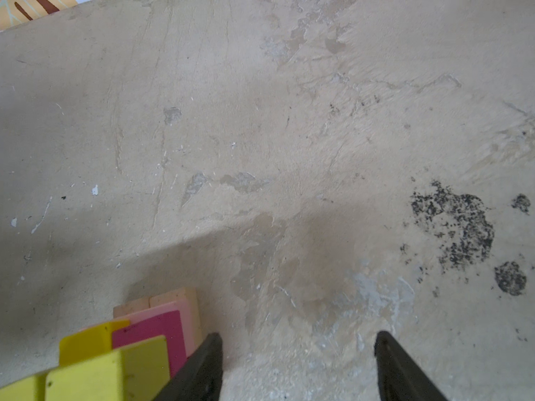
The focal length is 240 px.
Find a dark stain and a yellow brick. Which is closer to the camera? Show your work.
Dark stain: pixel (511, 278), depth: about 14.9 cm
Yellow brick: pixel (89, 343), depth: about 12.1 cm
Compare the depths: 12.1 < 14.9
Closer to the camera: yellow brick
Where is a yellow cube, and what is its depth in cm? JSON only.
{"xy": [100, 390], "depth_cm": 8.6}
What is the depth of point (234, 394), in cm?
14.7
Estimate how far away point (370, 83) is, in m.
0.198
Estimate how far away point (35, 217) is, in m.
0.196
